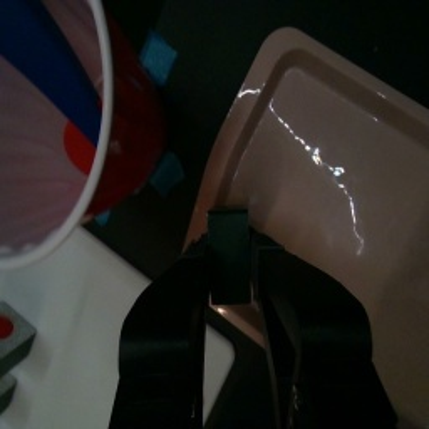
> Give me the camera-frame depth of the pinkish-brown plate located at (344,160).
17.1 centimeters.
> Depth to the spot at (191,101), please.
18.3 centimeters.
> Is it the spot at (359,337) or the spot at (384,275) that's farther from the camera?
The spot at (384,275).
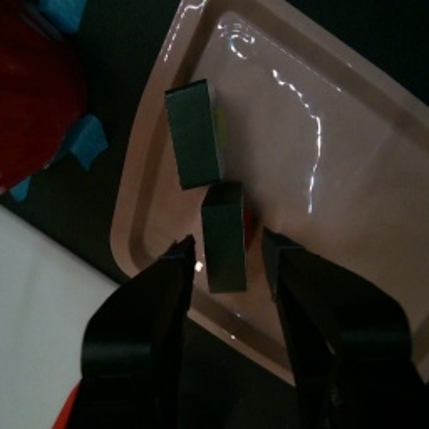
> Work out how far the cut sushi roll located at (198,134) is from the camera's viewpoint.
12.6 centimeters.
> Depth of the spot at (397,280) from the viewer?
16.3 centimeters.
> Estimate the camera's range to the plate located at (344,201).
15.5 centimeters.
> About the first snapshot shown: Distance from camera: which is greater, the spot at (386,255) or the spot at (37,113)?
The spot at (386,255).
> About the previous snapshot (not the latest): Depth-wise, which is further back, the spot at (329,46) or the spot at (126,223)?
The spot at (126,223).
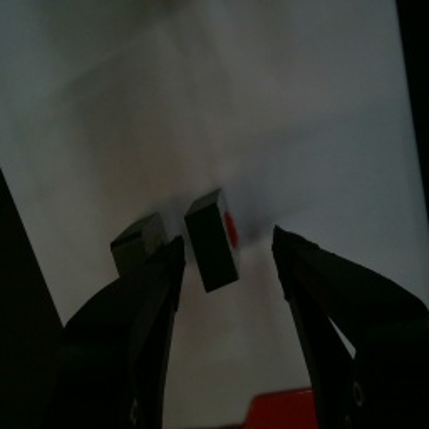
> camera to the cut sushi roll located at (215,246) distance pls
15.1 centimeters.
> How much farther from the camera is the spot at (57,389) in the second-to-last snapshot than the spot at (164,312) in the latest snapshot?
8.6 centimeters.
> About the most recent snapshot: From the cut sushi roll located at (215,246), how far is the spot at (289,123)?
8.2 centimeters.
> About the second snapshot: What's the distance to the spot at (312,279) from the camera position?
9.0 centimeters.
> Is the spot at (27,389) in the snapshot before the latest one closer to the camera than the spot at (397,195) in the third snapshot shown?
Nope.
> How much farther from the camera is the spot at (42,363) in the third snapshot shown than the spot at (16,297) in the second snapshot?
3.0 centimeters.
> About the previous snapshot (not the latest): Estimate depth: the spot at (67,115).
13.7 centimeters.
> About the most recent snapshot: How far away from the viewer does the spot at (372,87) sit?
16.8 centimeters.
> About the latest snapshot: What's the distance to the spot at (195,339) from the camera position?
20.3 centimeters.
